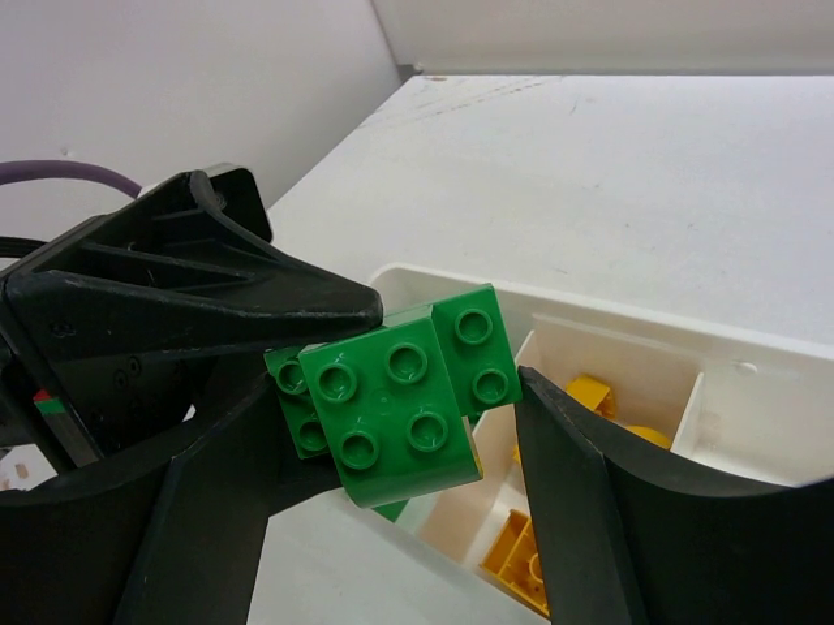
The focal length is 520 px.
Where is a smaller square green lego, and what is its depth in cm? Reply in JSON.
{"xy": [467, 319], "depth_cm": 12.9}
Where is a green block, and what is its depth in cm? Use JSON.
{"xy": [282, 363], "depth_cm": 12.6}
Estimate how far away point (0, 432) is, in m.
0.153
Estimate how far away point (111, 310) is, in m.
0.117
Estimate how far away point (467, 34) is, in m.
0.668
